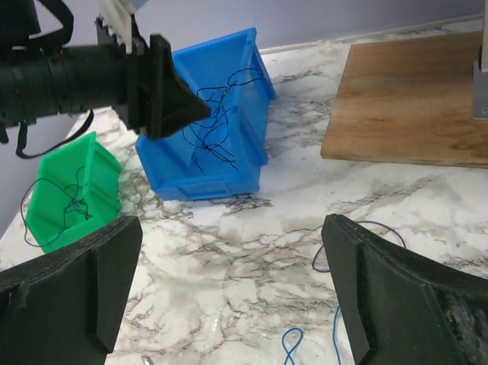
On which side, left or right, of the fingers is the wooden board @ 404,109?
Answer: My answer: right.
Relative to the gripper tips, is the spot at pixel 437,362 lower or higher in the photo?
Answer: The spot at pixel 437,362 is lower in the photo.
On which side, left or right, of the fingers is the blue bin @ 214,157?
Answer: My answer: left.
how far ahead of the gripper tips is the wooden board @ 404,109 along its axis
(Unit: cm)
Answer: 26.7 centimeters along the approach axis.
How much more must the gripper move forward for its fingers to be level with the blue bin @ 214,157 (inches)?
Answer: I'd say 11.4 inches.
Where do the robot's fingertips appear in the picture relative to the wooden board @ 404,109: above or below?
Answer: In the picture, the robot's fingertips are below the wooden board @ 404,109.
